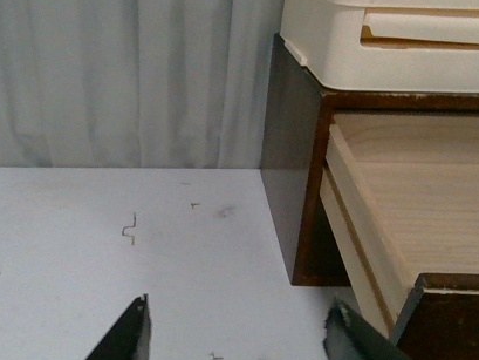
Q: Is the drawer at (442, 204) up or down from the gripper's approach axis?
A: Down
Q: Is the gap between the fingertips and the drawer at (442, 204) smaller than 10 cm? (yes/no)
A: No
